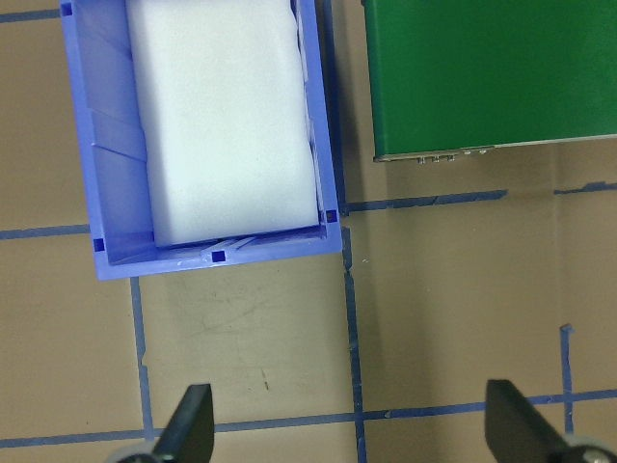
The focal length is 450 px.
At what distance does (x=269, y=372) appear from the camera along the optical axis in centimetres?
50.5

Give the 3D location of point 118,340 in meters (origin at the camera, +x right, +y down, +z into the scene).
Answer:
(-0.220, 0.124, 0.506)

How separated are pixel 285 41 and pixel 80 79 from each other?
0.660ft

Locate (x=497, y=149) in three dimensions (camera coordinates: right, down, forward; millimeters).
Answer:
(204, -90, 491)

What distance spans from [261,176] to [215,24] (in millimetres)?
161

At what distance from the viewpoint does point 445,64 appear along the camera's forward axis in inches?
16.57

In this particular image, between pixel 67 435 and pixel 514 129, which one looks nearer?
pixel 514 129

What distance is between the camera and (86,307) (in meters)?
0.504

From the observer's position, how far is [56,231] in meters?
0.501

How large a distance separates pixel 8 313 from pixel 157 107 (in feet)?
0.962

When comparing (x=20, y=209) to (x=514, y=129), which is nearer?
(x=514, y=129)

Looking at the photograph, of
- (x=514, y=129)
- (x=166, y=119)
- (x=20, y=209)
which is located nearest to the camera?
(x=514, y=129)

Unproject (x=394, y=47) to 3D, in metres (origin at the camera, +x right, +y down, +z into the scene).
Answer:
(0.078, -0.174, 0.421)

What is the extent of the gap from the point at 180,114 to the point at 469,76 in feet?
0.948

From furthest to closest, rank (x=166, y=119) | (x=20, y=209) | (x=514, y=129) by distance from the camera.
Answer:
1. (x=20, y=209)
2. (x=166, y=119)
3. (x=514, y=129)

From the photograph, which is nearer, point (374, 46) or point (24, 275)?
point (374, 46)

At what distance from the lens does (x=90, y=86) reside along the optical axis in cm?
37.0

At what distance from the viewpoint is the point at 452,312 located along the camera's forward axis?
500mm

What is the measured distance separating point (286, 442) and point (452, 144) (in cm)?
37.2

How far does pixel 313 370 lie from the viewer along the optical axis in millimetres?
505

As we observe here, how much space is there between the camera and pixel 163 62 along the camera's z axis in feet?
1.507

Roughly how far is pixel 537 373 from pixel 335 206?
0.328 metres

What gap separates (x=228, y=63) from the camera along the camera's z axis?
46.0 cm
